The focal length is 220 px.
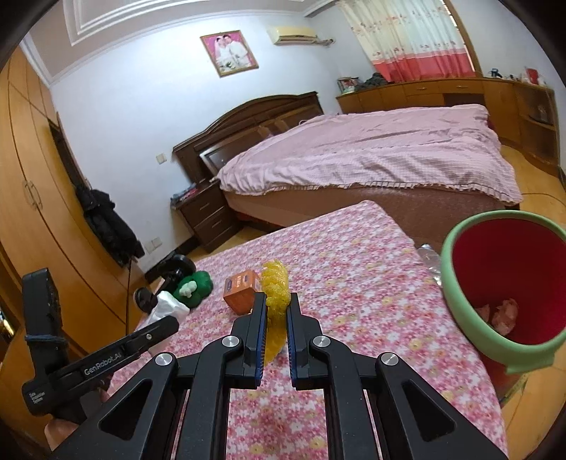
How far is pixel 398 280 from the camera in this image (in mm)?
242

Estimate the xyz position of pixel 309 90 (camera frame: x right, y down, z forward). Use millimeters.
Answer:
(443, -2133, 2525)

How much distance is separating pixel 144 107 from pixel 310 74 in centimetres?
230.2

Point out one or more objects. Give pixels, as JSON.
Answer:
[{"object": "yellow foam net", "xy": [275, 301]}, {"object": "wardrobe", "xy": [28, 212]}]

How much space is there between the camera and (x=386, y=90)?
2.166 m

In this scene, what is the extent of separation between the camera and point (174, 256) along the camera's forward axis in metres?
0.451

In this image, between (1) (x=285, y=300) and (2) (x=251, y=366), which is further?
(1) (x=285, y=300)

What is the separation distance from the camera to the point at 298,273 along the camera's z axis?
342 mm

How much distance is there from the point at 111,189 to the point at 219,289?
6.210 feet

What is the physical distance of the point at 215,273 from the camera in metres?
0.451

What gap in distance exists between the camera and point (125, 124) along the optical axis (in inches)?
56.86

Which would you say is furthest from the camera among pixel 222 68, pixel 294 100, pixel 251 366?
pixel 294 100

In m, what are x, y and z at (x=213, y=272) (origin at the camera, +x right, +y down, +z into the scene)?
(-0.139, 0.065, 0.457)

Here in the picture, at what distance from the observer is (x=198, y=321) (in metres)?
0.342

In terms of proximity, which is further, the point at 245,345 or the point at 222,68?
the point at 222,68

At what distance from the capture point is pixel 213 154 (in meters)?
1.932

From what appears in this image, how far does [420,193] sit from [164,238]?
2.067 m

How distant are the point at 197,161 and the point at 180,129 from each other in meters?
0.384
